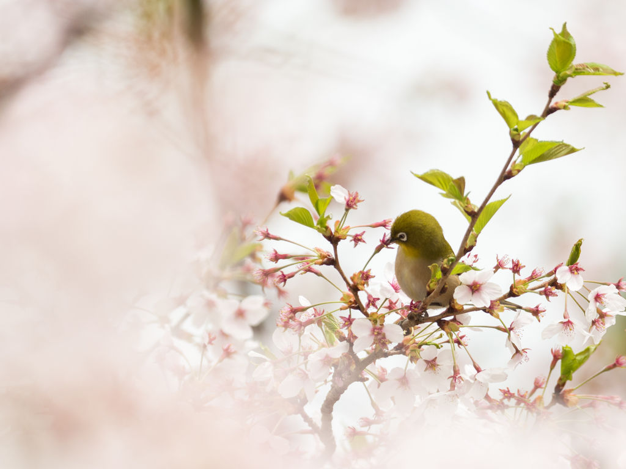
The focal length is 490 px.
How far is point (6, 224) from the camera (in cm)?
35.7
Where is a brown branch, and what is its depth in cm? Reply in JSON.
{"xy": [481, 206], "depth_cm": 25.2}
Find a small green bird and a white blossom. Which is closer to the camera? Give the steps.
Small green bird: pixel (421, 255), depth ≈ 35.9 cm
White blossom: pixel (477, 288), depth ≈ 29.7 cm
Comparison: 29.7 < 35.9
Closer: white blossom
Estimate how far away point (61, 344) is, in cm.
29.0
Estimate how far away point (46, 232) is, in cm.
35.6
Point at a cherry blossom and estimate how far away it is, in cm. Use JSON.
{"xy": [374, 334], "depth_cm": 30.1}
